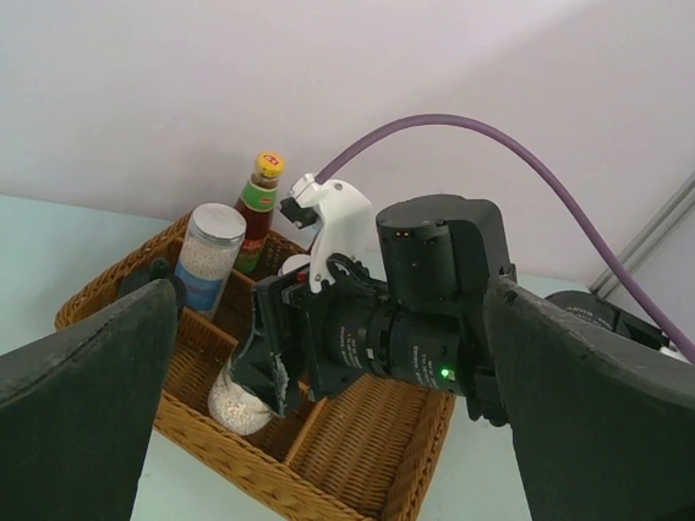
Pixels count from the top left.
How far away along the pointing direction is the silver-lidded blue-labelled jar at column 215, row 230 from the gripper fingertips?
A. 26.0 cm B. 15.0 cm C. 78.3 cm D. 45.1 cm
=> A.
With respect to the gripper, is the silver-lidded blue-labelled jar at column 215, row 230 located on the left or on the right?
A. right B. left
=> B.
